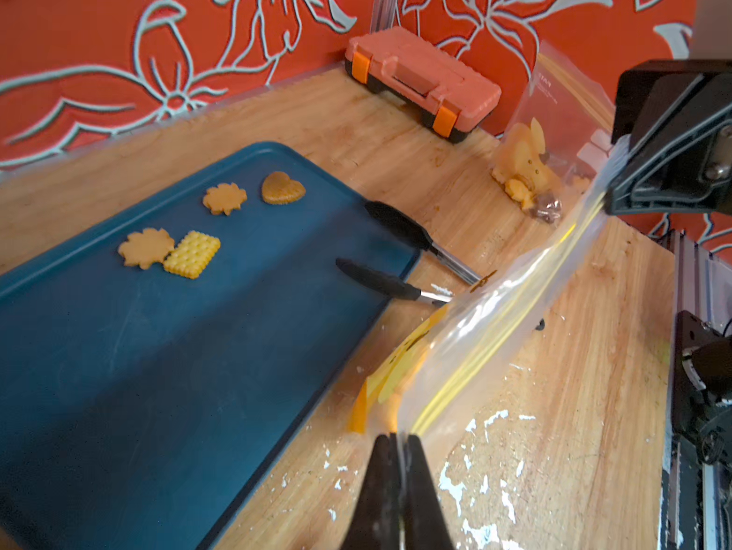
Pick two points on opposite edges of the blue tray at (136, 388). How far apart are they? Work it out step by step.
Actual size ~ 27.1 cm
Opposite edges: (38, 256), (287, 443)
Size in pixels = sqrt((287 - 38)**2 + (443 - 256)**2) = 311 px
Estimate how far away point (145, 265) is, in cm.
29.7
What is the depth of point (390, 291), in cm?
33.6
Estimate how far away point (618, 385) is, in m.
0.38
